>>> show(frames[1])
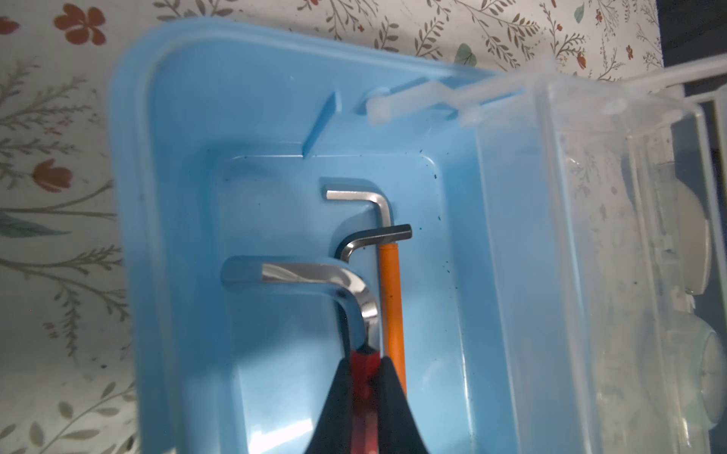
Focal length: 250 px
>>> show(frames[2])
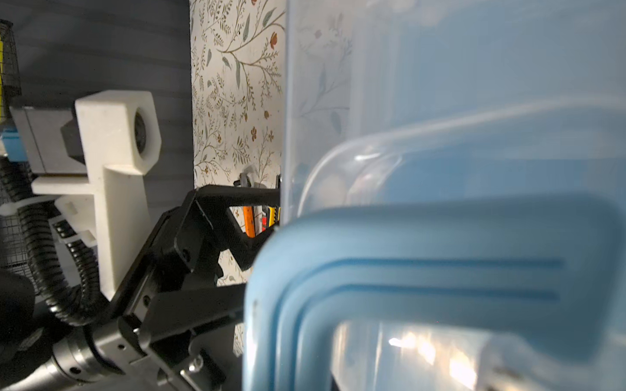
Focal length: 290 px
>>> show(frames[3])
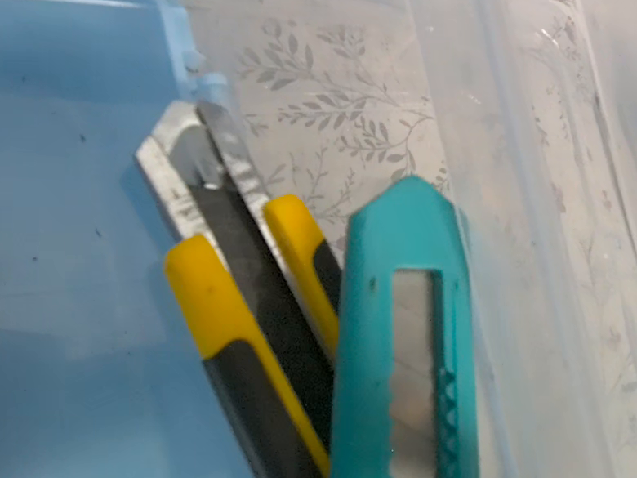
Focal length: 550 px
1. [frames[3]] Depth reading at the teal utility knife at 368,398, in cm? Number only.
9.1
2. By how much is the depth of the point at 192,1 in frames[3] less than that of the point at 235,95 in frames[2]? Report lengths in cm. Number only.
29.0
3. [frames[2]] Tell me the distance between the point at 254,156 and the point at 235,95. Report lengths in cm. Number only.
9.9
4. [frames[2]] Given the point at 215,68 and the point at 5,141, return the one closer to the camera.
point at 5,141
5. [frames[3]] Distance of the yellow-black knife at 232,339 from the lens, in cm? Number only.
10.1
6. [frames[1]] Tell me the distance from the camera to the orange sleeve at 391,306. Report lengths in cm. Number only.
14.7
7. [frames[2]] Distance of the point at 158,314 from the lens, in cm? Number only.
10.4
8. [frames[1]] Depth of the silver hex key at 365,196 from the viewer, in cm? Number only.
14.5
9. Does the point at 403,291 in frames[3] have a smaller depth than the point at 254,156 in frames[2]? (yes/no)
yes
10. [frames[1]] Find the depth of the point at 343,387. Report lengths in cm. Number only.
7.8
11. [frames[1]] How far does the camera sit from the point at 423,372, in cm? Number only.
15.9
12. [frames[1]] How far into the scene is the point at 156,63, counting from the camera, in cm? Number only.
5.6
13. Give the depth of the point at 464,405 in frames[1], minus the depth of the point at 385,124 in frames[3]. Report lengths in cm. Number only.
-6.3
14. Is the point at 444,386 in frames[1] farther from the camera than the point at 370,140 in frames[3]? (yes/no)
no
